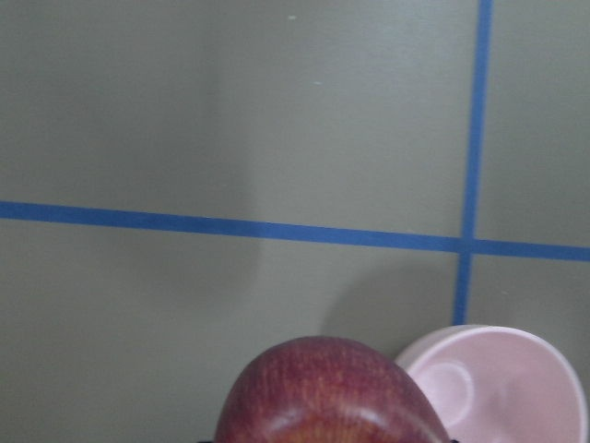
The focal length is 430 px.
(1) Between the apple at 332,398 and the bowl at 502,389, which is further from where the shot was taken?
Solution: bowl
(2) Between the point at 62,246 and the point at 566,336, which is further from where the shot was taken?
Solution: point at 566,336
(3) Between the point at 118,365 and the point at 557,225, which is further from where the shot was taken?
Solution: point at 557,225
